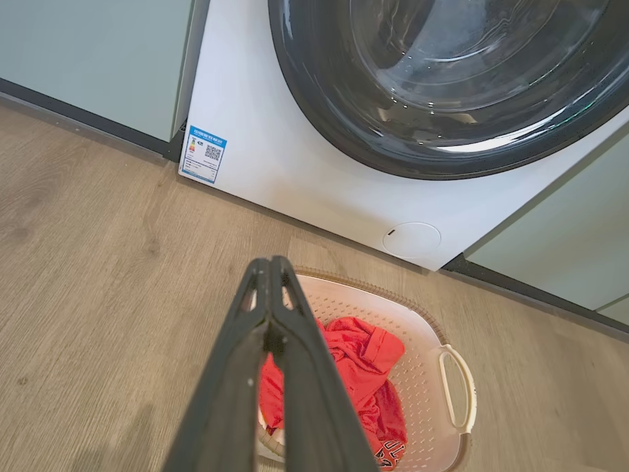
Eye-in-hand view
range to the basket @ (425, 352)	52.4 cm
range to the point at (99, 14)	43.9 cm
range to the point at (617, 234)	70.0 cm
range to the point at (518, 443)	65.9 cm
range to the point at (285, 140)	56.7 cm
